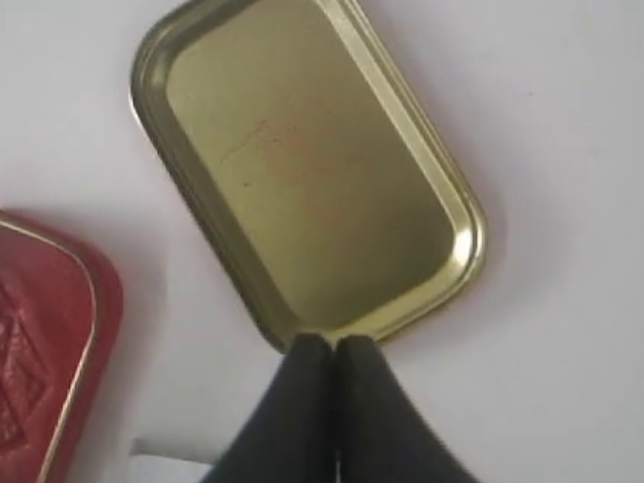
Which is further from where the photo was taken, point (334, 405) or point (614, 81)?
point (614, 81)

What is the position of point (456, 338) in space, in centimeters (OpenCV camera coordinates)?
(4.7, 3.4, 26.5)

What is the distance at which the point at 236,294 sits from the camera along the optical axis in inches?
10.83

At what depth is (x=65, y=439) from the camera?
274 millimetres

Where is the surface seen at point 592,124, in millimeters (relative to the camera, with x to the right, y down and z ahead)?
(94, -41, 261)

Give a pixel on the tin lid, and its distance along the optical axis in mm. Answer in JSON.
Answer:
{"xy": [302, 150], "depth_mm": 271}

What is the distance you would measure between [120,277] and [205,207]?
42 mm

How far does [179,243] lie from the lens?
279 millimetres

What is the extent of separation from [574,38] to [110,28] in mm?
169

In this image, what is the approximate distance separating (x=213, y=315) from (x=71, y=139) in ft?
0.28

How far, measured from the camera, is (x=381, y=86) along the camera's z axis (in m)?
0.27

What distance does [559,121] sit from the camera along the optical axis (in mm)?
262

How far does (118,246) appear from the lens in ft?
0.92

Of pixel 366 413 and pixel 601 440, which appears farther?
pixel 601 440

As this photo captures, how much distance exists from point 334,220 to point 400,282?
0.104 ft

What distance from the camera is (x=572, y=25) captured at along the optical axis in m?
0.26

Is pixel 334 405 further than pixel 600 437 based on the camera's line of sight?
No

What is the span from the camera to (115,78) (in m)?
0.28
